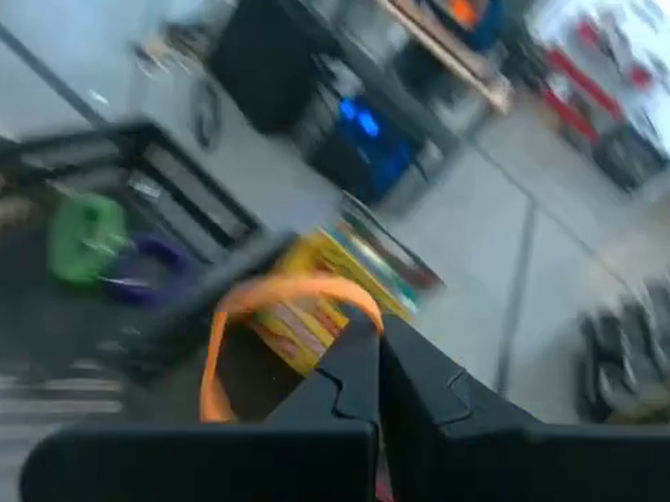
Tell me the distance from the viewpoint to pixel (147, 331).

20 cm

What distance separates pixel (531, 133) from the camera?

461 cm

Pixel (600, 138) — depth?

437 cm

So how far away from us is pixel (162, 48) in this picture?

240 cm

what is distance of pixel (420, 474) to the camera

7 cm

